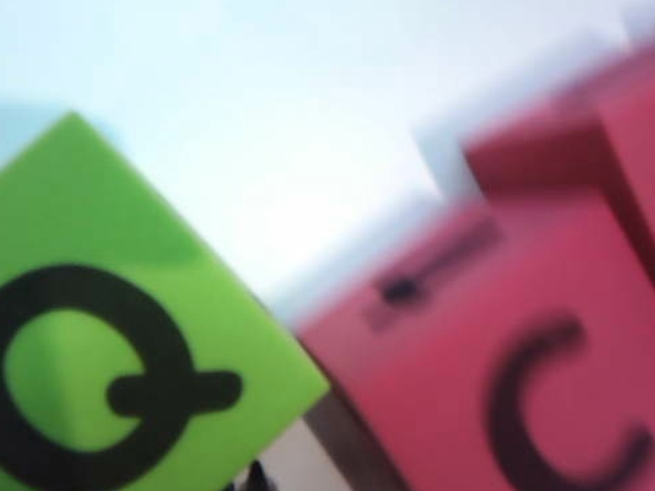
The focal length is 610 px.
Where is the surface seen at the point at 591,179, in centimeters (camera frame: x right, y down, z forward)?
(4.4, -1.1, 10.6)

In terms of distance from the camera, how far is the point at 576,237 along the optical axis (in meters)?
0.10

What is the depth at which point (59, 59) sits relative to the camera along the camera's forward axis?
0.12 m

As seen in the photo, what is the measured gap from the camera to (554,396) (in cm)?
9.8

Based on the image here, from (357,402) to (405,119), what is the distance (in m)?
0.07

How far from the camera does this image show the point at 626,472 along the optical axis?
102 millimetres

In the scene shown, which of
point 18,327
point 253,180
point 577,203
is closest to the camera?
point 18,327

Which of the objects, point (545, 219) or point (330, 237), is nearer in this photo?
point (545, 219)

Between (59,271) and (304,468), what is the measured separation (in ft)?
0.28

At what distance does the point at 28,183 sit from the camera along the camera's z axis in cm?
7.8

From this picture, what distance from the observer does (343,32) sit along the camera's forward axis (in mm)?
136

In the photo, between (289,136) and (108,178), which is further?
(289,136)

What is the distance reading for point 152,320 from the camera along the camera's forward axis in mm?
81

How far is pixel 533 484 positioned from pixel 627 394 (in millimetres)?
21

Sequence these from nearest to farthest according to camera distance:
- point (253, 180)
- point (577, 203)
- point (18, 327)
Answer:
1. point (18, 327)
2. point (577, 203)
3. point (253, 180)

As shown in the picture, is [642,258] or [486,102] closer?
[642,258]

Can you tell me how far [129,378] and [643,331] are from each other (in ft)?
0.26

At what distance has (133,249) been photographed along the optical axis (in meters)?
0.08

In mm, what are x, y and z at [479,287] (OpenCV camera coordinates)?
(23, 6, 96)

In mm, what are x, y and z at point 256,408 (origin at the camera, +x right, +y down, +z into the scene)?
(-10, 22, 84)

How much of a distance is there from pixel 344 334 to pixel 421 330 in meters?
0.02

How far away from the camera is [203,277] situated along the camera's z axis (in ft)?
0.27
